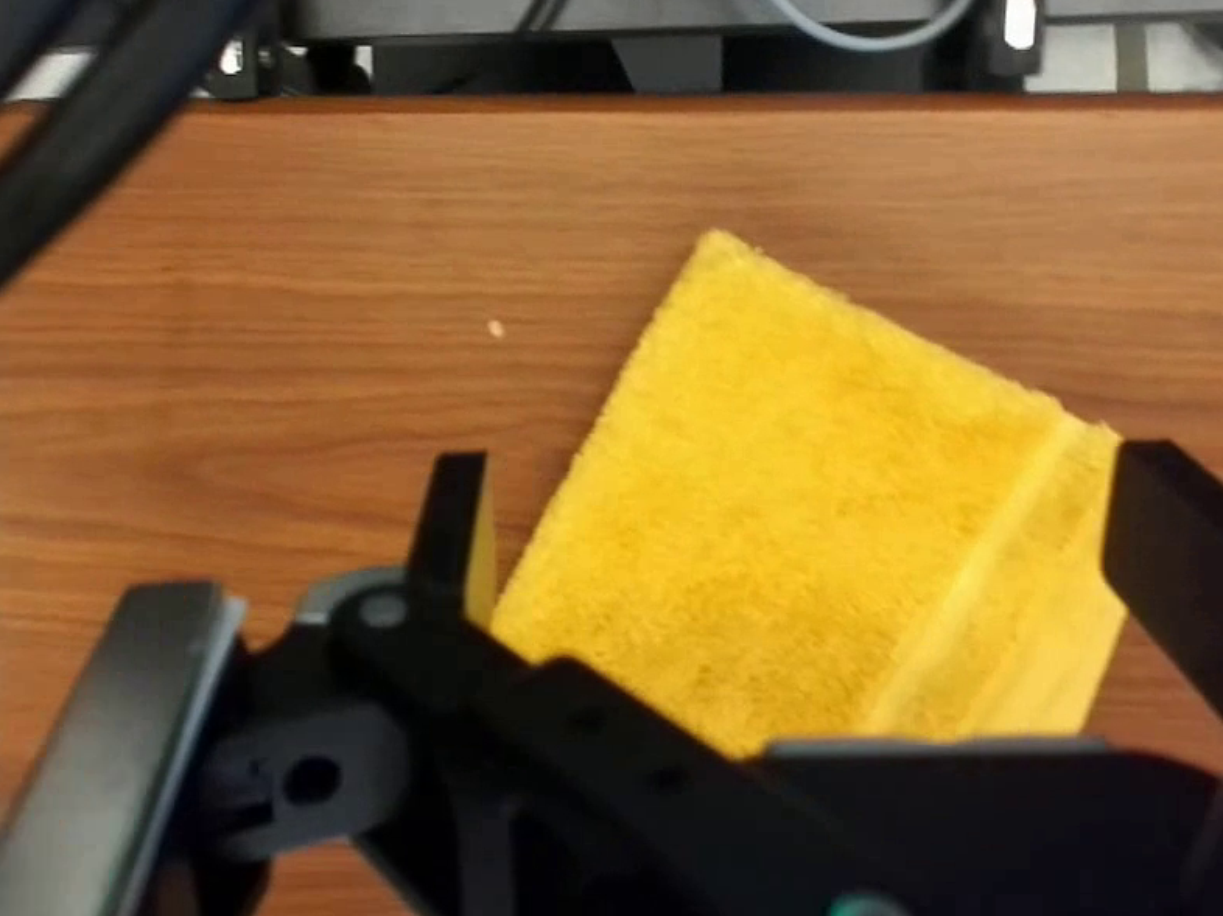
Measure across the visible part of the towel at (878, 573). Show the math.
True size ≈ 18.4 cm
Edge pixels: (592, 428), (1098, 684)
Apparent size = √((1098 - 592)² + (684 - 428)²) = 567 px
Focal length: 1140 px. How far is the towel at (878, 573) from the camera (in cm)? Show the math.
Distance from the camera = focal length · true size / apparent size = 1140 · 18.4 / 567 = 37.0 cm
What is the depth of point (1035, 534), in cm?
36.1
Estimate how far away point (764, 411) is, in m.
0.37
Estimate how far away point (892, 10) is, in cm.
41.8
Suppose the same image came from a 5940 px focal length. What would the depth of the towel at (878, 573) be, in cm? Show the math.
Distance from the camera = focal length · true size / apparent size = 5940 · 18.4 / 567 = 192.8 cm
